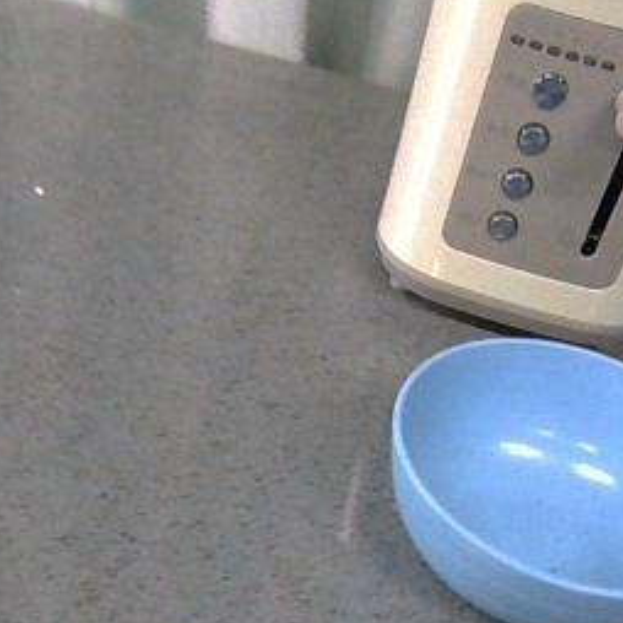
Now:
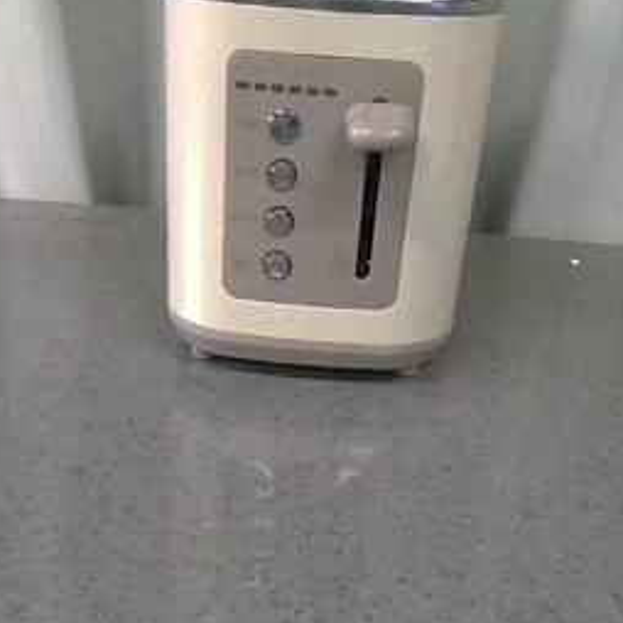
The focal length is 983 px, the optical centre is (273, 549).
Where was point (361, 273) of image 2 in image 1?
[586, 251]
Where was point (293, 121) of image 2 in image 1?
[559, 88]
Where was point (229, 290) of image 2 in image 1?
[446, 239]
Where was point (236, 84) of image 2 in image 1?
[511, 38]
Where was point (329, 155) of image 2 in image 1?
[588, 130]
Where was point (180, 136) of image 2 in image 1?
[435, 73]
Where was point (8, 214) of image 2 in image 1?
[217, 65]
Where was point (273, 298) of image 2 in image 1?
[489, 256]
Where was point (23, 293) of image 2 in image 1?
[228, 173]
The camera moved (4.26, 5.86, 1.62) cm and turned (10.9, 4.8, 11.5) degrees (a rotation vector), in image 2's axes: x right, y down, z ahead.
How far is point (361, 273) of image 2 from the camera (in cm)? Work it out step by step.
In image 1: (586, 251)
Lens distortion: small
Corrected for the turn = (586, 251) rotated by (-10.9, -4.8, -11.5) degrees = (444, 405)
Parallax in y = 405 - 273 = 132 px
Pixels from centre = 405 - 549 = -144 px
Depth = (focal length * move down - pixels from centre * move ahead) / parallax = (983 * 5.86 - (-144) * 1.62) / 132 = (5760.38 - (-233.28)) / 132 = 5993.66 / 132 = 45.4 cm
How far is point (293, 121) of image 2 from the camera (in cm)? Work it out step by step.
In image 1: (559, 88)
Lens distortion: small
Corrected for the turn = (559, 88) rotated by (-10.9, -4.8, -11.5) degrees = (385, 270)
Parallax in y = 270 - 121 = 149 px
Pixels from centre = 270 - 549 = -279 px
Depth = (focal length * move down - pixels from centre * move ahead) / parallax = (983 * 5.86 - (-279) * 1.62) / 149 = (5760.38 - (-451.98)) / 149 = 6212.36 / 149 = 41.7 cm
